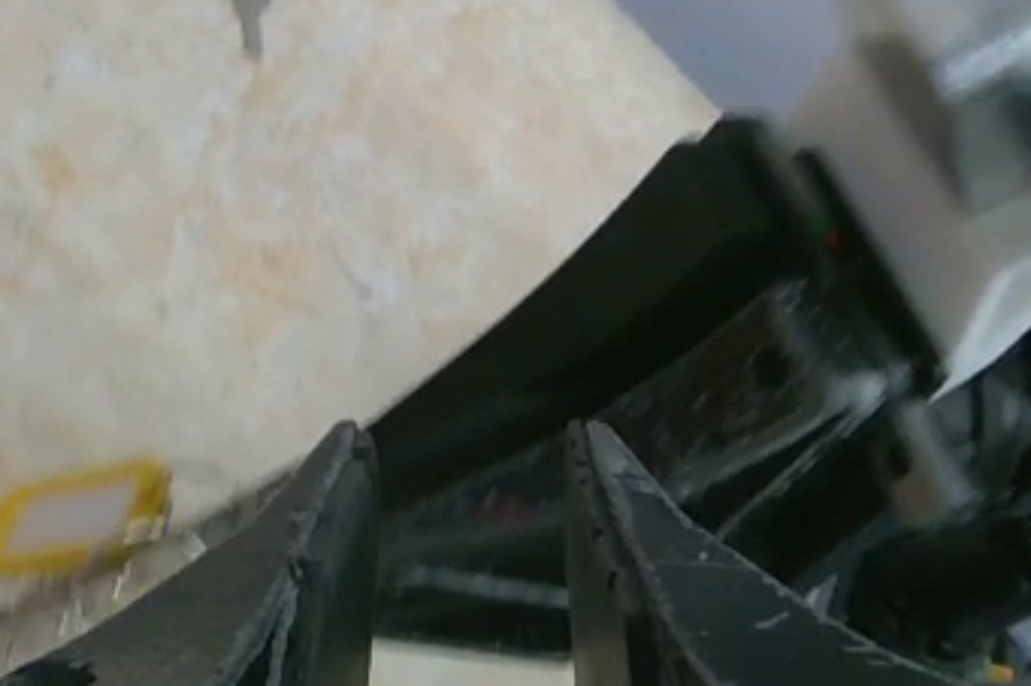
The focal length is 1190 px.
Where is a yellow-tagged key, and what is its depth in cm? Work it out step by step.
Position in the image: (58, 524)
Edges: (57, 479), (79, 570)
Apparent size = √((79 - 57)² + (570 - 479)²) = 94 px
Actual size ≈ 2.6 cm
Depth = focal length × actual size / apparent size = 1190 × 2.6 / 94 = 32.9 cm
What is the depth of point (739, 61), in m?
0.775
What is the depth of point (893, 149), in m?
0.185
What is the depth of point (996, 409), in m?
0.228
